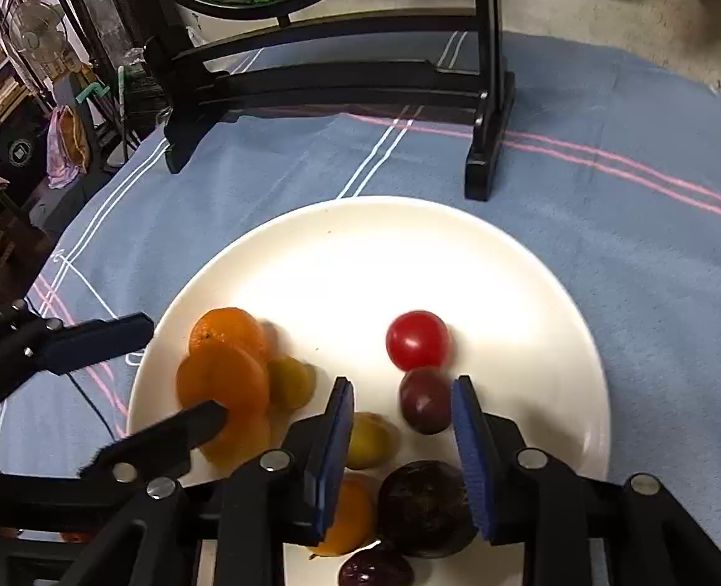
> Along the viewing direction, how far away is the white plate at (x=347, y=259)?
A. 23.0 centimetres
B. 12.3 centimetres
A. 23.0 centimetres
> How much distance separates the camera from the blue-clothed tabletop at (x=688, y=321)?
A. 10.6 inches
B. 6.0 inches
B. 6.0 inches
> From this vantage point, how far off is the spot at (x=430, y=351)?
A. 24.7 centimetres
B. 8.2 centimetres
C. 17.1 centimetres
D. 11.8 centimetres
C. 17.1 centimetres
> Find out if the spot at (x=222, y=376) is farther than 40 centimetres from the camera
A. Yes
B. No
B. No
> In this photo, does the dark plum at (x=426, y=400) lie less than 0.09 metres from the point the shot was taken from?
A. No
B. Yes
A. No
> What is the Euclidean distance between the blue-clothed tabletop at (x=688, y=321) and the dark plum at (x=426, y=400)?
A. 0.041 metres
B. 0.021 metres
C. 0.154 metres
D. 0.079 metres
C. 0.154 metres
